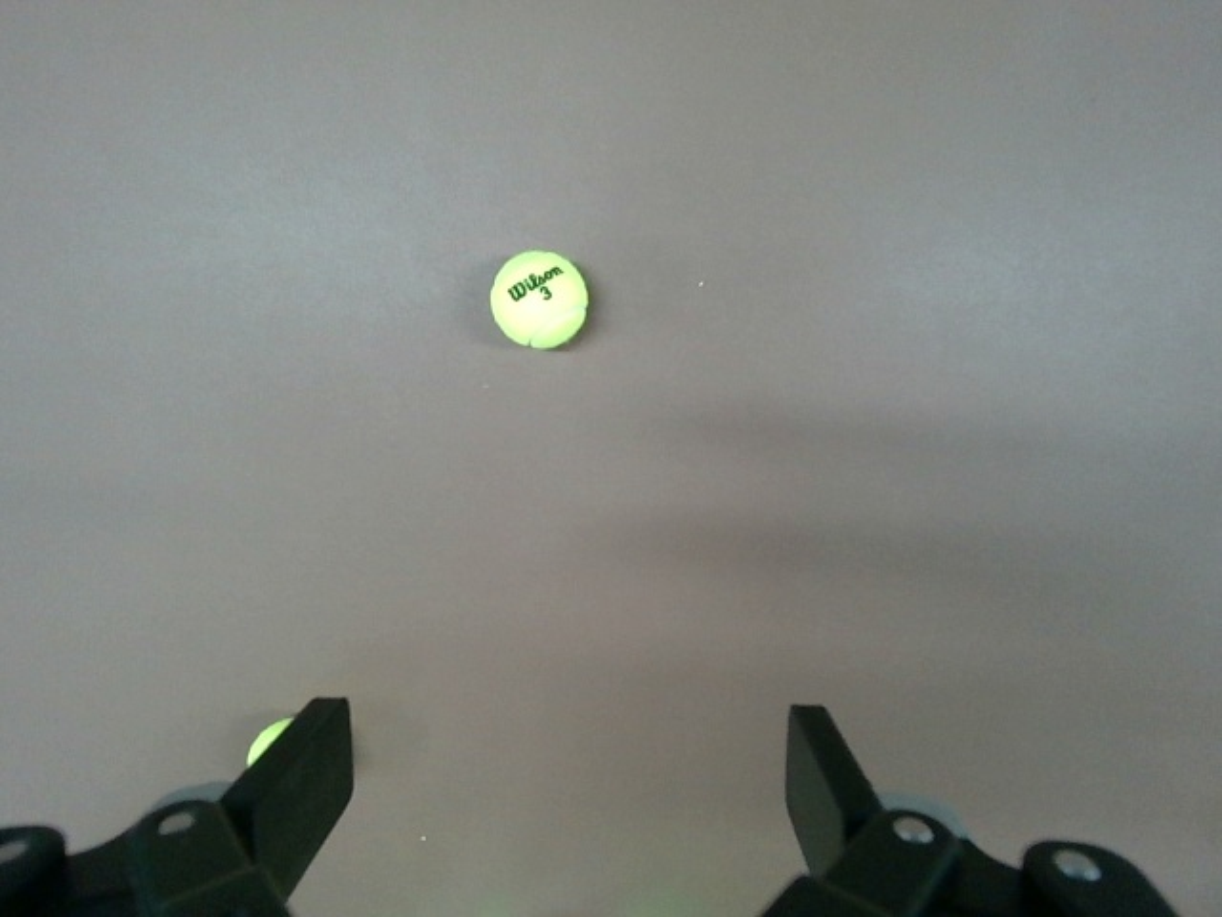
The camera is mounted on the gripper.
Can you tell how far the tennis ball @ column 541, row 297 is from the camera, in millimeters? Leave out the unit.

505

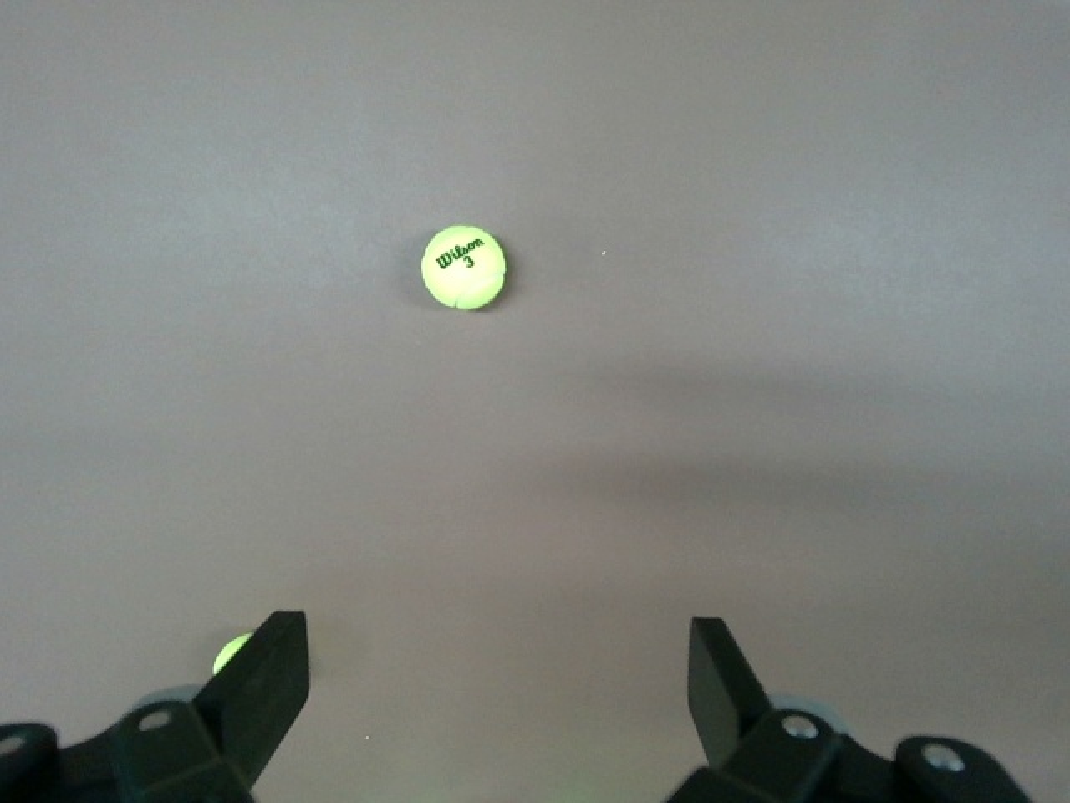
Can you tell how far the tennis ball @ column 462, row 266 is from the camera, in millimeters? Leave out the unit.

513

